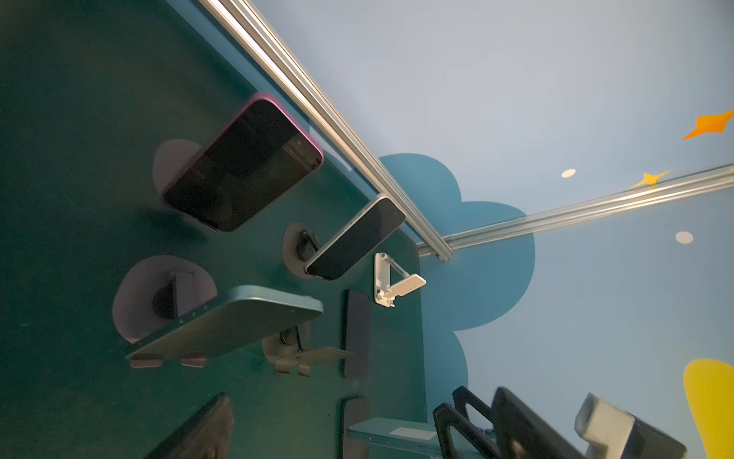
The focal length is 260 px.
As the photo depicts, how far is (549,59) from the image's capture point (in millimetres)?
350

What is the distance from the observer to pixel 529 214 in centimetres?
68.6

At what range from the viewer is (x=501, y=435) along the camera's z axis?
0.277 ft

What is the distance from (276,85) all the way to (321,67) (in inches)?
2.76

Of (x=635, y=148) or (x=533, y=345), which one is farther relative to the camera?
(x=533, y=345)

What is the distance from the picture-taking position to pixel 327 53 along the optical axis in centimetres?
34.7

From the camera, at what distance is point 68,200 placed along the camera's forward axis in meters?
0.202

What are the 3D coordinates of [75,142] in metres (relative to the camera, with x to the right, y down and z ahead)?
(-0.235, -0.086, 0.211)

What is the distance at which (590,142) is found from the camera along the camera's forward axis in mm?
474

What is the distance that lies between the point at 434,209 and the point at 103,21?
2.036ft

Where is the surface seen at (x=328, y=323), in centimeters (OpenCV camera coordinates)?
(-5.6, 10.8, 42.0)

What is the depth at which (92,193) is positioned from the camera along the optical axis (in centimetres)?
21.4

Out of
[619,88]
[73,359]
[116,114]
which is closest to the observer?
[73,359]

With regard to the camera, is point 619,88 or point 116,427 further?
point 619,88

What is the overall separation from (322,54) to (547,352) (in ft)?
2.401

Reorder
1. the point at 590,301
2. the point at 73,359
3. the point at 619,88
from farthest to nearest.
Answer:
the point at 590,301 → the point at 619,88 → the point at 73,359

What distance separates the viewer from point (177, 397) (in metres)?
0.238

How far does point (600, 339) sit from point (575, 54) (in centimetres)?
54.2

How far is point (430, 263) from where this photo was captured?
2.710 feet

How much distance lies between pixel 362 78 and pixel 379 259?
0.324 metres

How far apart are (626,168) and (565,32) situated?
0.374 metres

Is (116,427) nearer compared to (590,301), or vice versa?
(116,427)

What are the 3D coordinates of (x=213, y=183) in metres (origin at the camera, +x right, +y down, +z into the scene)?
(-0.130, -0.057, 0.225)
